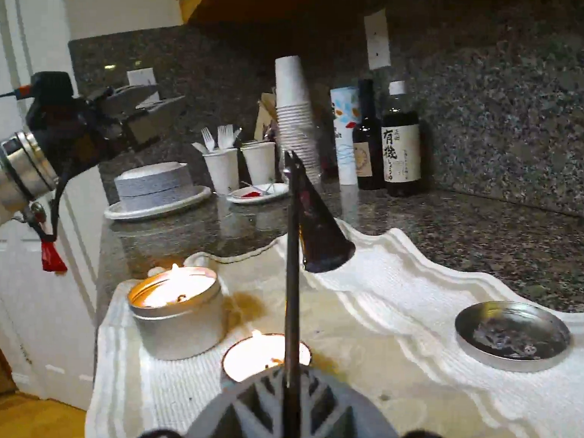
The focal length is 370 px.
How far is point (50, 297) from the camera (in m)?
1.288
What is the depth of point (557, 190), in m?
0.492
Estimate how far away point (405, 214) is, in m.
0.597
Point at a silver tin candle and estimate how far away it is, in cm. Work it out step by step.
Location: (175, 316)
Edges: (137, 328), (224, 296)
Size in the image = √((224 - 137)² + (328 - 296)²) = 93 px
Actual size ≈ 7.6 cm
Depth = focal length × actual size / size in the image = 370 × 7.6 / 93 = 30.2 cm
